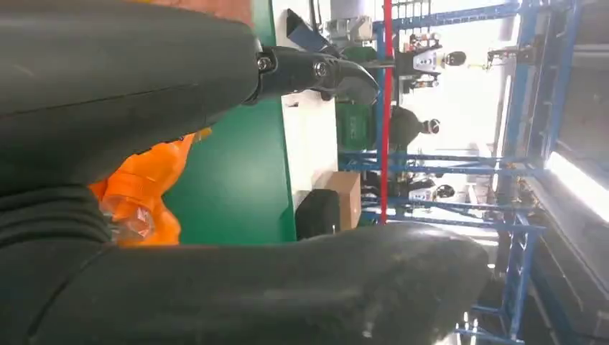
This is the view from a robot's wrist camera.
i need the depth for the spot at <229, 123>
0.622 m.
